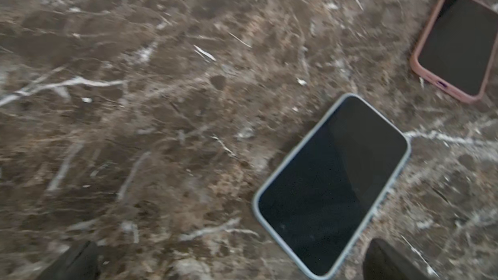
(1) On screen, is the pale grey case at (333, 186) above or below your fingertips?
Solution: In the picture, the pale grey case at (333, 186) is above the fingertips.
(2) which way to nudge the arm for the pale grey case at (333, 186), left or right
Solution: Right, judging by the image.
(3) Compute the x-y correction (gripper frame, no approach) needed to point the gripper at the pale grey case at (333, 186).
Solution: You'd move 9.0 centimetres right and 7.1 centimetres down.
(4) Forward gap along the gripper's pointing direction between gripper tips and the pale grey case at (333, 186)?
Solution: Estimated 10.9 centimetres.
